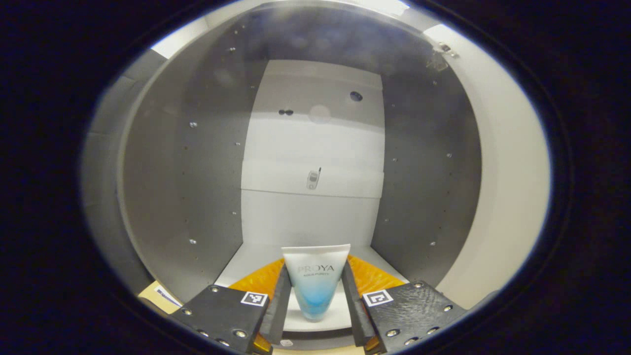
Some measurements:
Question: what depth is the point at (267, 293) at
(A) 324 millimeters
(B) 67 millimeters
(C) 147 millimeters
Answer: B

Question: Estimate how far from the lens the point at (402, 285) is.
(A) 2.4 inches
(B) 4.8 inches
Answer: A

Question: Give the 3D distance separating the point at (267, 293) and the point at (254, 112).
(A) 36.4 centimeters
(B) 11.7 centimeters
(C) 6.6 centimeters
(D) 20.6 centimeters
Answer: D

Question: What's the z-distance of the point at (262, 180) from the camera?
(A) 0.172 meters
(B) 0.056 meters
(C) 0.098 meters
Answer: A

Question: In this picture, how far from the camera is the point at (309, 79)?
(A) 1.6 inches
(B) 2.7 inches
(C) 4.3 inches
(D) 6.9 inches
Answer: D

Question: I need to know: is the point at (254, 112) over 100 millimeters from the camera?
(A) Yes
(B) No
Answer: A

